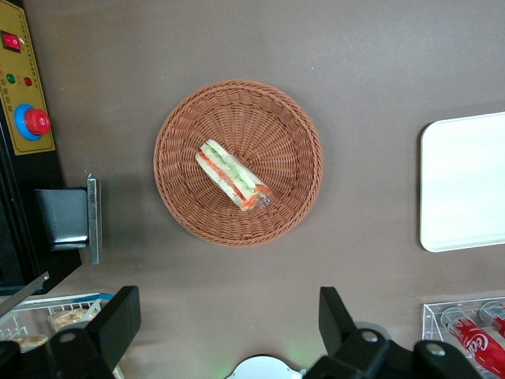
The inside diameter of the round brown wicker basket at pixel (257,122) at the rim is 10.8 inches.
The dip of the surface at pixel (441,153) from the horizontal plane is 1 degree.
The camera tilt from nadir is 15 degrees.
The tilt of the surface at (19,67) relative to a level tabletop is 87 degrees.
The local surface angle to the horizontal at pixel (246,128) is 6 degrees.
